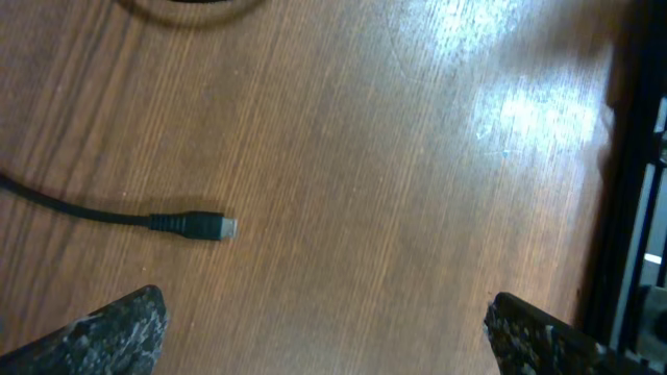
How far left or right of the fingertips is the small silver-tipped plug at (x=199, y=226)?
left: 7.3 cm
How deep is the small silver-tipped plug at (x=199, y=226) relative to the fingertips, in the gripper's pointing direction?
about 8.5 cm
